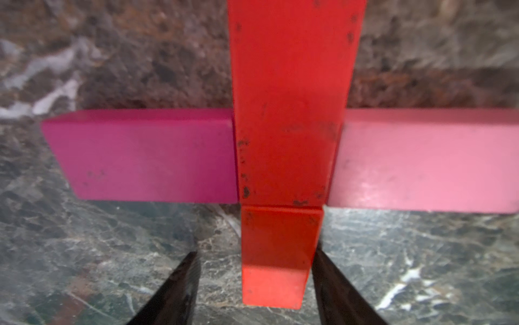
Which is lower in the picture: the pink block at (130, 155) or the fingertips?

the fingertips

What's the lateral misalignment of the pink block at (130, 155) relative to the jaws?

40 millimeters left

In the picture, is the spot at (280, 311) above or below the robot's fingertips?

below

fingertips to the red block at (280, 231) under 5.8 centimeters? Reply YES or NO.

YES

